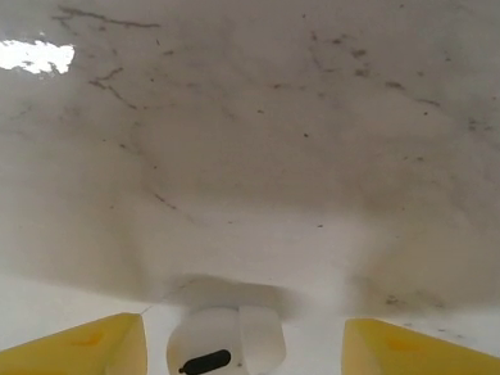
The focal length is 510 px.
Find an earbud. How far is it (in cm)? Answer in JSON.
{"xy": [221, 347], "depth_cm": 9.1}
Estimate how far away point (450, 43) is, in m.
0.065
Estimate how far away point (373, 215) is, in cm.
8.3
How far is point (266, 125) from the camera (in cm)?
7.4
